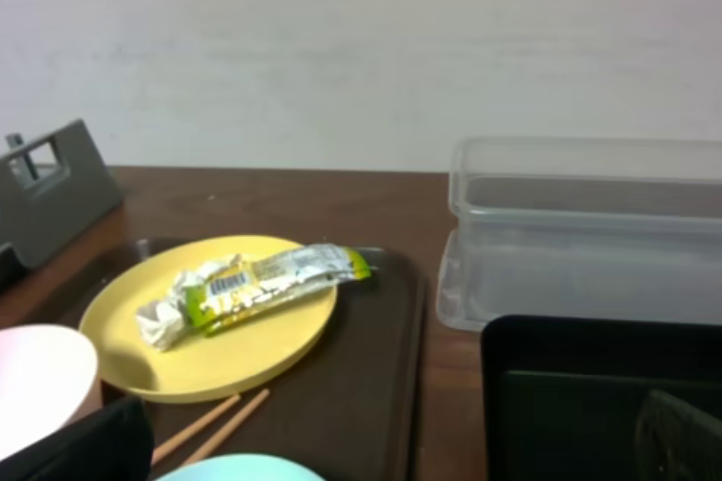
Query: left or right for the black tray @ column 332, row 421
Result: left
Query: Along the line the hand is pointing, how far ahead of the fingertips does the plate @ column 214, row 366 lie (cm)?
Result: ~20.3 cm
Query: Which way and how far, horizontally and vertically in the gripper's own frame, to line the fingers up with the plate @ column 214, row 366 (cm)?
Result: left: 11.8 cm, down: 13.7 cm
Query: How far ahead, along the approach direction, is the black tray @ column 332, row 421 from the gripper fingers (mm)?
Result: ~158 mm
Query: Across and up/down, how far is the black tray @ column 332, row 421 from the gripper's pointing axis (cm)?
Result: left: 3.2 cm, down: 14.3 cm
